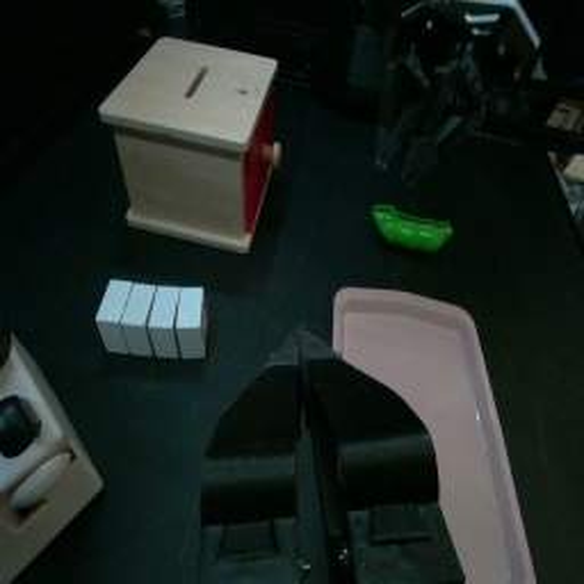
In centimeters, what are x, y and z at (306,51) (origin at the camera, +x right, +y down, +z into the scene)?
(2.6, -34.6, 67.4)

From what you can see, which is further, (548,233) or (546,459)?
(548,233)

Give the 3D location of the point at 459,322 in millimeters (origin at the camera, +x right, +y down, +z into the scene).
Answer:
(171, 22, 365)

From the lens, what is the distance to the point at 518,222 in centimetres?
46.3

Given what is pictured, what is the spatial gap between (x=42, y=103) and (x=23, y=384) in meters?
0.406

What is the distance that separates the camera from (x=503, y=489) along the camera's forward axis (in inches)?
11.13

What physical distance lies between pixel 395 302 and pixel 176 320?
21.4cm

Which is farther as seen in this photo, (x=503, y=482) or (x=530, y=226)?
(x=530, y=226)

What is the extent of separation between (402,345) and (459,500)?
4.45 inches

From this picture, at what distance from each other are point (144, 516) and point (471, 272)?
0.377 m

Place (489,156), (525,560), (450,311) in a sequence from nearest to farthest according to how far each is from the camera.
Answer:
(525,560) < (450,311) < (489,156)

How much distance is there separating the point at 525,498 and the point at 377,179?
0.324 metres

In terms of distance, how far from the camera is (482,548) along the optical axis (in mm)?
265

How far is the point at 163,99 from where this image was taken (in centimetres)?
35.1

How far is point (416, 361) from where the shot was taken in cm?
34.3

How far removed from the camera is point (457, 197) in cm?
48.1

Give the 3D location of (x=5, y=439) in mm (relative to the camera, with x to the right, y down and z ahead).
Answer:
(-158, 60, 195)

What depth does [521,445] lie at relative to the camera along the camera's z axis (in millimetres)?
310

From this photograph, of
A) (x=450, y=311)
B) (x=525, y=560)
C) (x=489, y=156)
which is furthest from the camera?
(x=489, y=156)

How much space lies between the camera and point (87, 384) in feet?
1.024

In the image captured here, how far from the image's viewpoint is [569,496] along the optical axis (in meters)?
0.291

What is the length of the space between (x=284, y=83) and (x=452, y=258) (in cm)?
36.9
